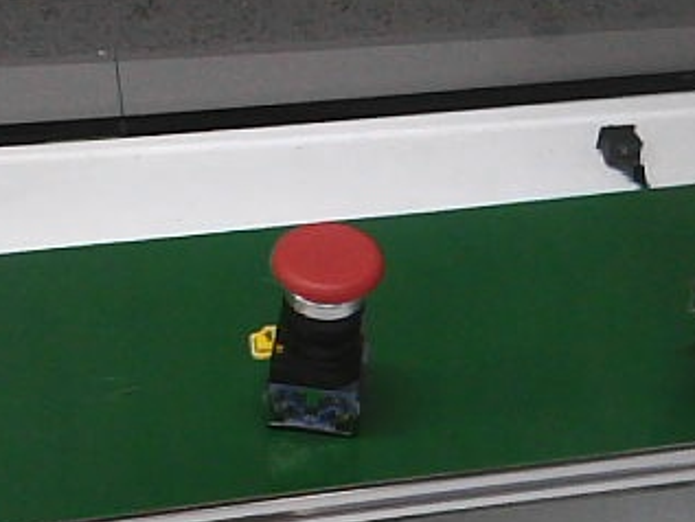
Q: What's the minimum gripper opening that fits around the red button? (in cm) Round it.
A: 4 centimetres
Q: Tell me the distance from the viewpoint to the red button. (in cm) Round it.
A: 35 centimetres
